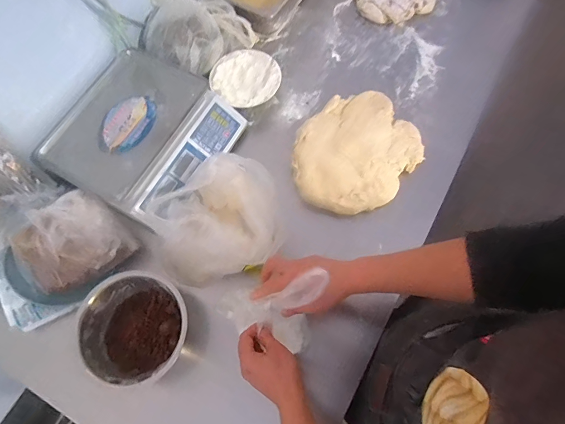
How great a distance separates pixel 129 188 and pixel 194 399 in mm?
475

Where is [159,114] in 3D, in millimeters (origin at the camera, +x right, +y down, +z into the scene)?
(-267, -214, 809)

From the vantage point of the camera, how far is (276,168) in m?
0.883

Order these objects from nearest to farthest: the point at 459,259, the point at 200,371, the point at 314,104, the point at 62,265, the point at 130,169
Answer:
the point at 459,259 → the point at 62,265 → the point at 130,169 → the point at 200,371 → the point at 314,104

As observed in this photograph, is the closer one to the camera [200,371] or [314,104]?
[200,371]

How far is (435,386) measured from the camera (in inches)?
14.20

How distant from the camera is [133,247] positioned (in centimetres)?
76.8

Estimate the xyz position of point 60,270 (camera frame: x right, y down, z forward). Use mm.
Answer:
(-419, 111, 707)

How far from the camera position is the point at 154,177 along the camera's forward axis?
0.781 metres

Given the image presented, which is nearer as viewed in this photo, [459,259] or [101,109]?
[459,259]

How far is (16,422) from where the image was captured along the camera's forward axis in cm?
143.0

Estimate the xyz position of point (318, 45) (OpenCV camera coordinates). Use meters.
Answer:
(0.098, -0.452, 0.997)

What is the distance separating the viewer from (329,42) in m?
0.996

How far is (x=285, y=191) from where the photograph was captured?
0.892m

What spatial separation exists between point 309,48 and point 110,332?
0.841 metres

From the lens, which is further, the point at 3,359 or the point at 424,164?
the point at 424,164

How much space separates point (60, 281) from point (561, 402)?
2.532 ft

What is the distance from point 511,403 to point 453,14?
1086mm

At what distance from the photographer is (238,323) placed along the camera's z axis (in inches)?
27.64

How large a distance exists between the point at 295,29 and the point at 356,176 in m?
0.487

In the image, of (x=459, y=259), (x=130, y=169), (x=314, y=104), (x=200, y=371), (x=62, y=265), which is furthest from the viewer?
(x=314, y=104)

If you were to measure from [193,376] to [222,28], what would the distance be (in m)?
0.803

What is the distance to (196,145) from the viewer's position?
81.9 centimetres
